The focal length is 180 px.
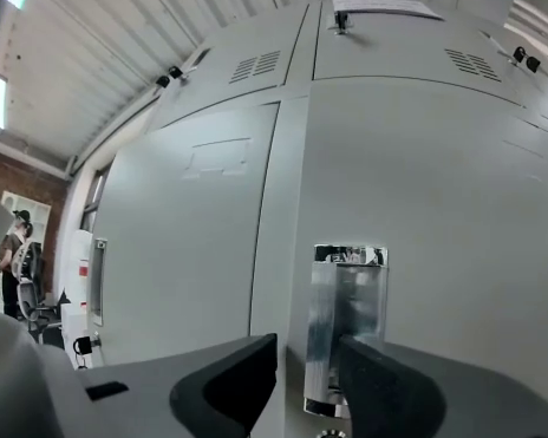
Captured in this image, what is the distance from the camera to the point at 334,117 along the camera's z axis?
0.137 metres

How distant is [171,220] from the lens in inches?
6.49

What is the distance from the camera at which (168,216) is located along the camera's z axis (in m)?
0.169

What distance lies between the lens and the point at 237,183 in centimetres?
14.9

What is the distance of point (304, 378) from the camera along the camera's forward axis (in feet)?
0.277

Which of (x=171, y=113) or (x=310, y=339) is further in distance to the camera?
(x=171, y=113)

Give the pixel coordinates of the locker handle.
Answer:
(332,308)

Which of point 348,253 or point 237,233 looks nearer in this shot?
point 348,253

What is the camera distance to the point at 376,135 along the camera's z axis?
0.386 ft

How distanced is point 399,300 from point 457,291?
1.52 inches

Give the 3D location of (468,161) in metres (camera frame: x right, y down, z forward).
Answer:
(0.137, -0.050, 0.083)

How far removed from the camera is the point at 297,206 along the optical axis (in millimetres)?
123

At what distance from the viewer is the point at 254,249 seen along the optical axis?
0.125 metres

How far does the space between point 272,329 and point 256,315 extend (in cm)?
1.4

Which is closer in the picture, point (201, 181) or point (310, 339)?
point (310, 339)

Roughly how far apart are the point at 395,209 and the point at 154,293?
21.1 cm

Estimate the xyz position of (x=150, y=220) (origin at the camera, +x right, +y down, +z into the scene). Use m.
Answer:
(-0.134, -0.002, 0.183)

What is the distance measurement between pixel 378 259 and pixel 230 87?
259 mm
